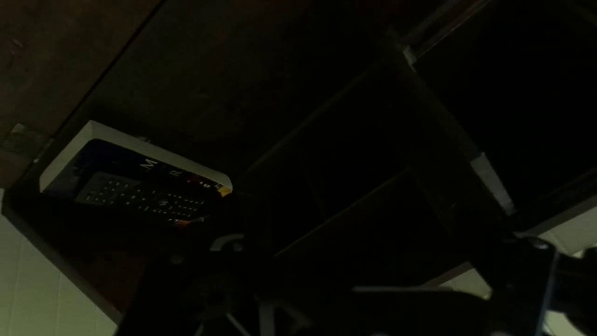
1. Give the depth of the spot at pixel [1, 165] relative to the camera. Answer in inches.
14.5
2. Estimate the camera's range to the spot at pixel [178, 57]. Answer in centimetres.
33.6
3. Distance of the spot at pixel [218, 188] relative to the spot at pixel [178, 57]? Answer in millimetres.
191
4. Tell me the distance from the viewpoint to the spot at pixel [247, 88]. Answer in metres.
0.393
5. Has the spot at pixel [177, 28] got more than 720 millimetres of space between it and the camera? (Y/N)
N.
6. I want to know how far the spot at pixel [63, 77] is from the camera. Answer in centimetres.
31.7
